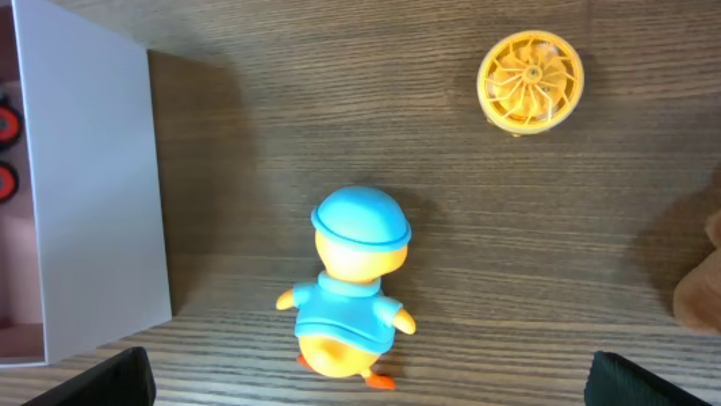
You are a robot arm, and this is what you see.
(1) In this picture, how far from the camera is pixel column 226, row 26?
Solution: Roughly 29.4 centimetres
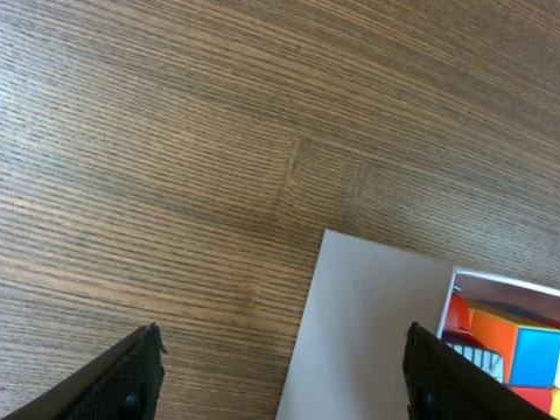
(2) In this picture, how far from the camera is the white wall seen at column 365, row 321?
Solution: Roughly 13.9 centimetres
